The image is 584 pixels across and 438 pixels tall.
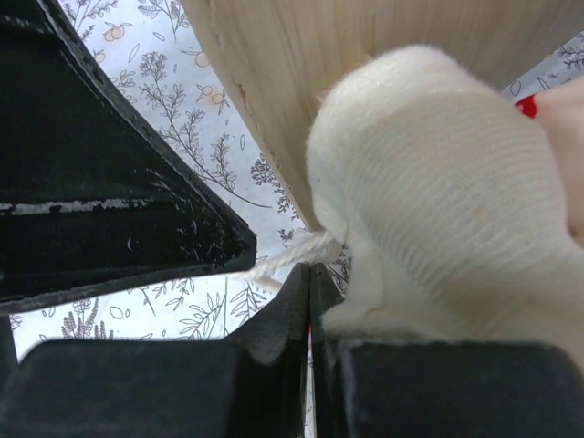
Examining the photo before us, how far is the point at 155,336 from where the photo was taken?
19.4 cm

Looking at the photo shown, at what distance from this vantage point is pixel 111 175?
4.09 inches

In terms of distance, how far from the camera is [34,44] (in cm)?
9.0

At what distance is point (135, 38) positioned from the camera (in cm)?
25.3

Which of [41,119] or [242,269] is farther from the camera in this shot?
[242,269]

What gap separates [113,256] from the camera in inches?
4.18

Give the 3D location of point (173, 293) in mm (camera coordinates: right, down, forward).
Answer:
(-58, 37, 199)

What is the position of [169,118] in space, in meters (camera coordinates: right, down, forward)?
(-0.070, -0.058, 0.230)

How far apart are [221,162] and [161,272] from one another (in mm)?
110

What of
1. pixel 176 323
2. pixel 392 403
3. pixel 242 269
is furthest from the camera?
pixel 176 323

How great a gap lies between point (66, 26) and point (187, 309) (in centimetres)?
13.6

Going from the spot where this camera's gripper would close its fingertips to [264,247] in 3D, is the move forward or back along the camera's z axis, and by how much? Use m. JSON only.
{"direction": "forward", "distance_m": 0.048}

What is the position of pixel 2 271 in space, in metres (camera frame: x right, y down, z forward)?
(-0.064, 0.012, 0.089)

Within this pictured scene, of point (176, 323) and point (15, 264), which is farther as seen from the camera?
point (176, 323)

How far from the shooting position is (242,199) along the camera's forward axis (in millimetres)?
206

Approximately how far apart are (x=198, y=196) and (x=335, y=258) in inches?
3.03

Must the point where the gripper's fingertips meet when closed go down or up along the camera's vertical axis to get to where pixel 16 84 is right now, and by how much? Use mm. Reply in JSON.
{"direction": "up", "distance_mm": 49}

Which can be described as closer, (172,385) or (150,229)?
(172,385)

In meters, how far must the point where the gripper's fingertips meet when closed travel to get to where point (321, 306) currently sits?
0.053

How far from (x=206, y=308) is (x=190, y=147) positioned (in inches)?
3.51

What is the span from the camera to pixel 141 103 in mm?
236

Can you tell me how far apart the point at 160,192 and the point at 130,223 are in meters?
0.011

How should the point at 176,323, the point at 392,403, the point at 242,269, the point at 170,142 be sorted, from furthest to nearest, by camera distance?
the point at 170,142 > the point at 176,323 > the point at 242,269 > the point at 392,403

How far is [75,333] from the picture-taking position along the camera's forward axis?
0.203 metres

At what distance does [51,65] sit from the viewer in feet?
0.304

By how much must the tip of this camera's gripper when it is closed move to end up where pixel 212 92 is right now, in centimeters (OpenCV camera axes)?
(-5.3, -9.3, 8.1)

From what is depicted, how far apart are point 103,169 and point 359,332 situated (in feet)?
0.248
